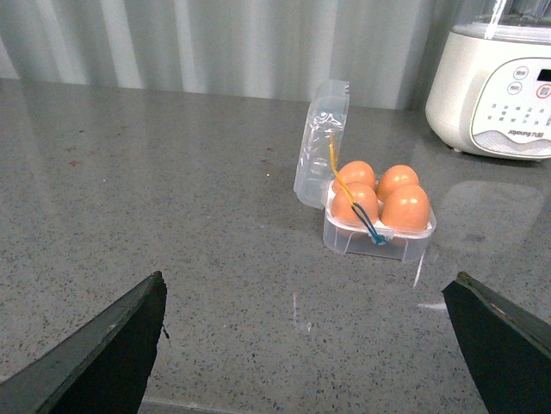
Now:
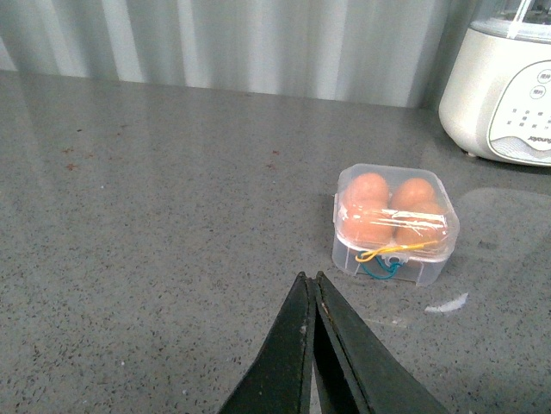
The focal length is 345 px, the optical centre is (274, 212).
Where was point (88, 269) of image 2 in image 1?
[92, 251]
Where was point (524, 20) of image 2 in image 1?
[500, 22]
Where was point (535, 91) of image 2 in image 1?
[512, 87]
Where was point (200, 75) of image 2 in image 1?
[196, 81]
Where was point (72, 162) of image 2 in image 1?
[75, 159]
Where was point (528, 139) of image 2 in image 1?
[508, 133]
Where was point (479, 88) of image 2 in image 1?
[461, 86]
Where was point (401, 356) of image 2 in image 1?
[387, 322]
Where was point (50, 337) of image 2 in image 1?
[58, 309]
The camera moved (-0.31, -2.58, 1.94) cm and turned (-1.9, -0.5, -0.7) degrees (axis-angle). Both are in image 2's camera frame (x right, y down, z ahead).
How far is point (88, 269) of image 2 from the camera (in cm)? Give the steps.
In image 1: (92, 251)
Lens distortion: small
Without the rotation = (92, 251) rotated by (1.9, 0.5, 0.7) degrees = (96, 237)
Shift in y = 237 - 269 = -32 px
Pixels from centre = 237 - 212 = 25 px
Depth = (focal length * move down - pixels from centre * move ahead) / shift = (345 * (-2.58) - 25 * 1.94) / (-32) = (-890.1 - 48.5) / (-32) = -938.6 / (-32) = 29.3 cm
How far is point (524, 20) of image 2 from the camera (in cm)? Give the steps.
In image 1: (500, 22)
Lens distortion: small
Without the rotation = (500, 22) rotated by (1.9, 0.5, 0.7) degrees = (511, 9)
Shift in x = 511 - 524 = -13 px
Pixels from centre = 511 - 274 = 237 px
Depth = (focal length * move right - pixels from centre * move ahead) / shift = (345 * (-0.31) - 237 * 1.94) / (-13) = (-106.95 - 459.78) / (-13) = -566.73 / (-13) = 43.6 cm
